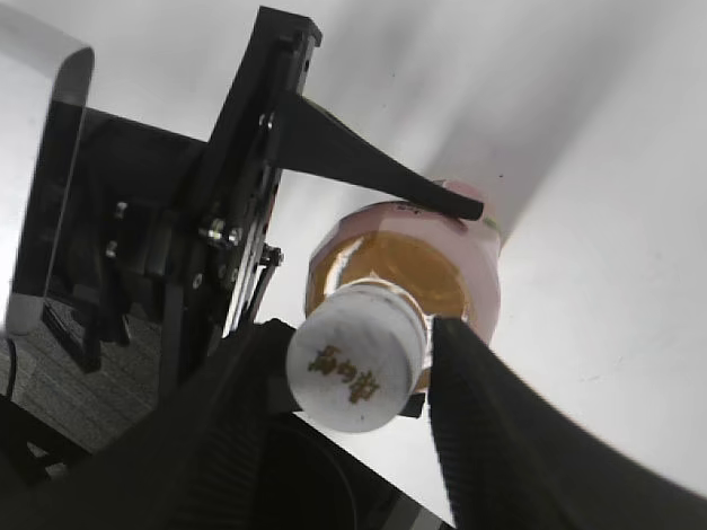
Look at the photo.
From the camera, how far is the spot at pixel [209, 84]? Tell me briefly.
Around 0.360 m.
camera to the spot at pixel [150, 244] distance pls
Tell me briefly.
Estimated at 0.164 m.
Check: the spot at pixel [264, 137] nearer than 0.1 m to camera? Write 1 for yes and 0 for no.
0
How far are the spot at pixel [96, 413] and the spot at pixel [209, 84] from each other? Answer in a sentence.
It comes to 1.142 m.
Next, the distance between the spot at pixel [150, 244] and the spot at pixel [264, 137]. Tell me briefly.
Roughly 0.050 m.
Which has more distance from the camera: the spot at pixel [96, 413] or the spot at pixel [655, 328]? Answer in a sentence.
The spot at pixel [96, 413] lies farther out.
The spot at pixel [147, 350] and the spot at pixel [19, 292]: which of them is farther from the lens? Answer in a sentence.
The spot at pixel [147, 350], it's more distant.
